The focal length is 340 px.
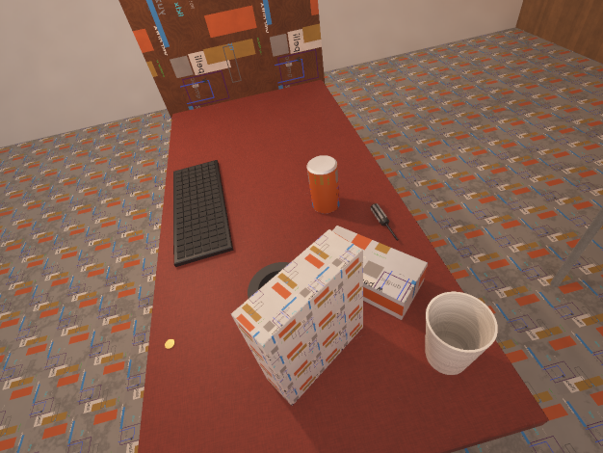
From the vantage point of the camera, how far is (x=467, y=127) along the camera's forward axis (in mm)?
2106

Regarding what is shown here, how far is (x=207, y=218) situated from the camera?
0.820m

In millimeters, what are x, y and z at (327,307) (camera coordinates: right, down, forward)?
(33, 106, 444)

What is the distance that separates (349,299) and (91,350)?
1.348 metres

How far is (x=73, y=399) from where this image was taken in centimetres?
125.3

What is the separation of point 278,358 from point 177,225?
511mm

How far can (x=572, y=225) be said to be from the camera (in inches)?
58.98

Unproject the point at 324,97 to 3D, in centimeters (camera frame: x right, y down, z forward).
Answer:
(7.9, -45.1, 119.8)

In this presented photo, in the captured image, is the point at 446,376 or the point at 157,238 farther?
the point at 157,238

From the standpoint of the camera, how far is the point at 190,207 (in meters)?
0.852

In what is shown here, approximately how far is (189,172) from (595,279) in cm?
152.9

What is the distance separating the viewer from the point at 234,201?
871mm

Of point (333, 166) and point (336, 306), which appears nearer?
point (336, 306)

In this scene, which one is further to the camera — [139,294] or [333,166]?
[139,294]

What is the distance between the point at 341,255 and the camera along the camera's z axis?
1.436 feet

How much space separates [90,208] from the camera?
2048 millimetres

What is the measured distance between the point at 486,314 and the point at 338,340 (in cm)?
21.5
